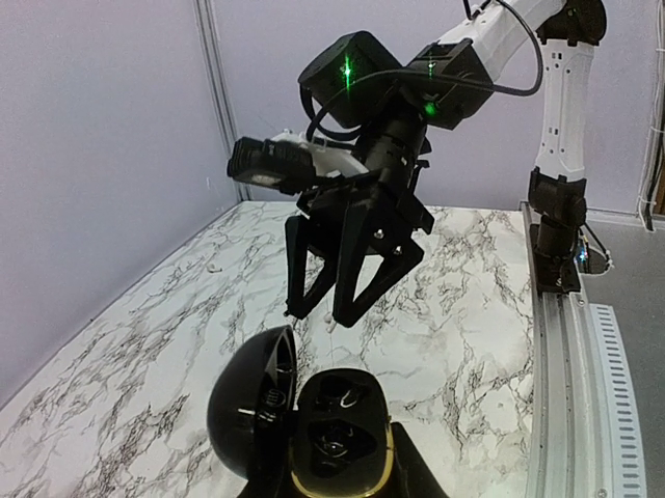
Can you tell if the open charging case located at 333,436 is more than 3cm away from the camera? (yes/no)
Yes
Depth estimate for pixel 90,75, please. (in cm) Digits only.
49.5
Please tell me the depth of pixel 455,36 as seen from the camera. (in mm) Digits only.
275
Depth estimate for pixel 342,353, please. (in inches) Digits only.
16.3
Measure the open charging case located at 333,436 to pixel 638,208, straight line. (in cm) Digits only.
83.1
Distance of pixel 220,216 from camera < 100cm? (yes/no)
Yes
